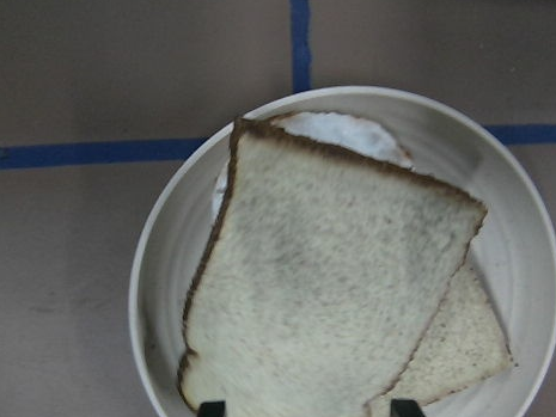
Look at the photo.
Depth of the paler slice at (469, 357) from the viewer, in inches? Roughly is fine. Number only. -> 10
Please tell me the depth of the point at (18, 270) as seen from the camera. Answer in inches. Roughly is fine. Number only. -> 10
how far away is the point at (55, 122) from the camera in this shot
Answer in inches. Roughly is fine. Number only. -> 10
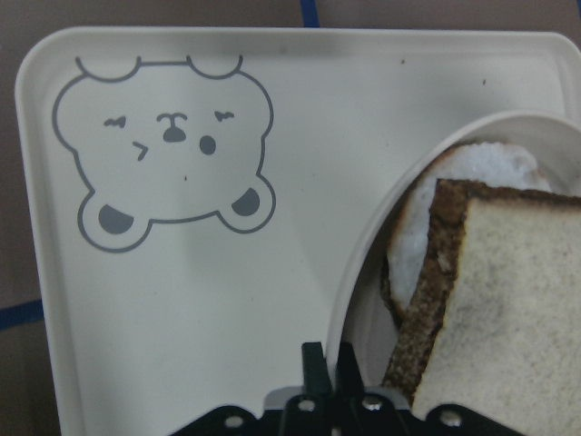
Depth of the bread at (509, 308) from the viewer, in inches? Roughly is fine. Number only. -> 6
Please tell me the depth of the point at (336, 389) as seen from the camera. Answer in inches. Roughly is fine. Number only. -> 5
how far away is the point at (523, 223) from the camera in this shot
Answer in inches. Roughly is fine. Number only. -> 6
